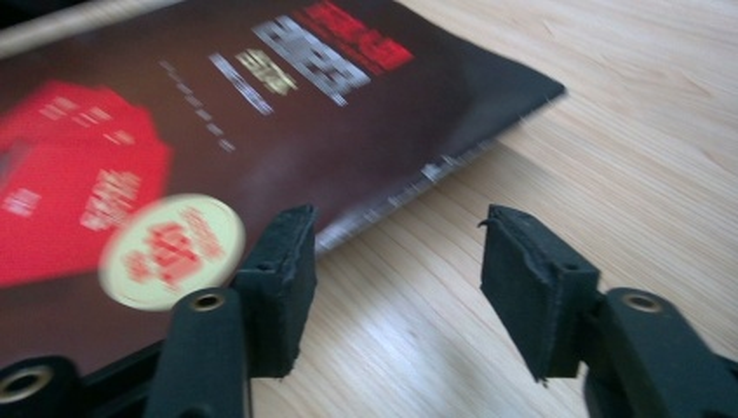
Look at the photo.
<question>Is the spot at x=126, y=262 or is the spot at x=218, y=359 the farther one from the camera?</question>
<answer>The spot at x=126, y=262.</answer>
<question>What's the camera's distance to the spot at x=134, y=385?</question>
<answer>6 centimetres.</answer>
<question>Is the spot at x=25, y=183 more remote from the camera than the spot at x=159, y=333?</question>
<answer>Yes.</answer>
